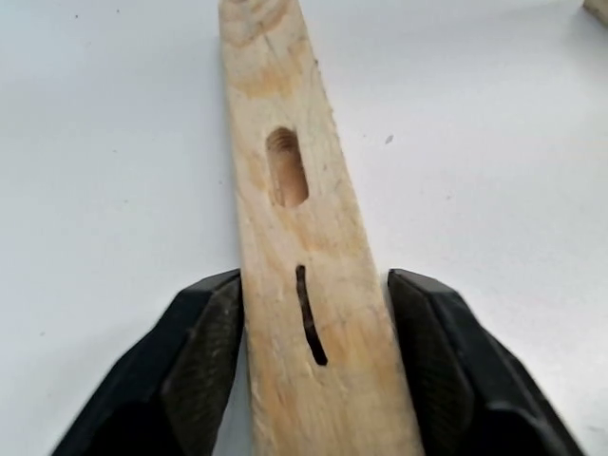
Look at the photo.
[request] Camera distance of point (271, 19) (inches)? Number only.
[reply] 4.6
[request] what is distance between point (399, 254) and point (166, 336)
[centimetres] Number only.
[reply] 7.4
